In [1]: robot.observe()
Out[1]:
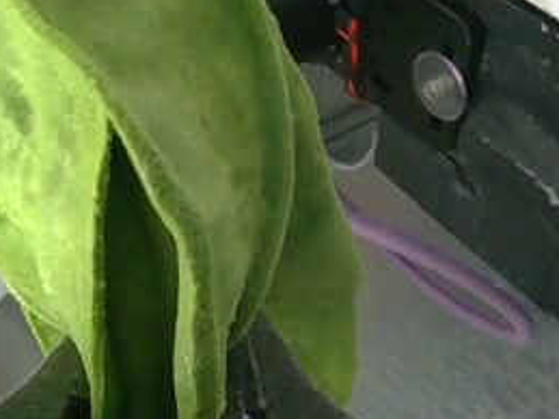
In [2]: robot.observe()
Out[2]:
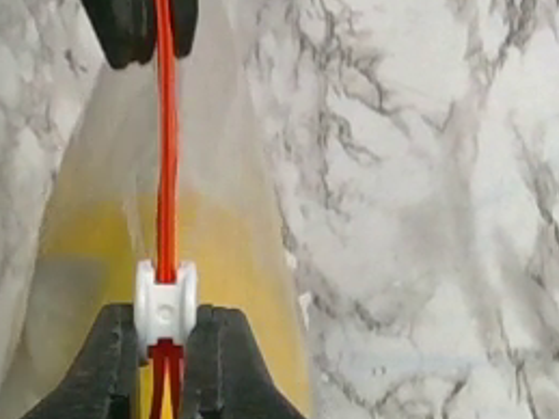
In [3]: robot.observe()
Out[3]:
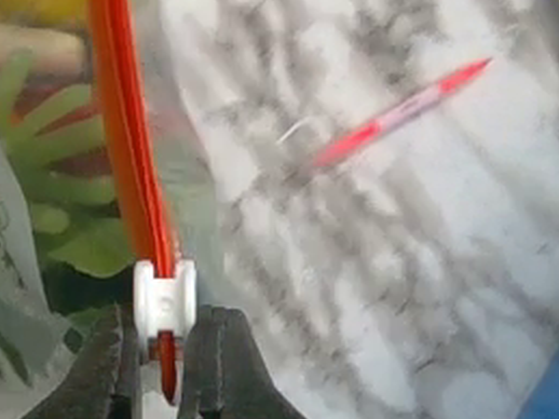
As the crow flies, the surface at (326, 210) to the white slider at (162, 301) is 36.5 cm.
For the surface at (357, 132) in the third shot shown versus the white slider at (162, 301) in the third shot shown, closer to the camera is the white slider at (162, 301) in the third shot shown.
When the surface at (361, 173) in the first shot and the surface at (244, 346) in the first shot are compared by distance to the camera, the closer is the surface at (244, 346) in the first shot.
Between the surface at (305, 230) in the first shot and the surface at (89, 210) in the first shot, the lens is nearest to the surface at (89, 210) in the first shot.
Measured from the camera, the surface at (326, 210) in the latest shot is 49.8 cm away.
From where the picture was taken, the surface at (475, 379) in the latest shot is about 49.8 cm away.
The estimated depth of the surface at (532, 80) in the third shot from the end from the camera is 35.3 cm.
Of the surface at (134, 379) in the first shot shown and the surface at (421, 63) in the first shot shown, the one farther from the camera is the surface at (421, 63) in the first shot shown.
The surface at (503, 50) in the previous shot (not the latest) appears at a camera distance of 47.1 cm.
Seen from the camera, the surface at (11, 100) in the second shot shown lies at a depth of 42.3 cm.
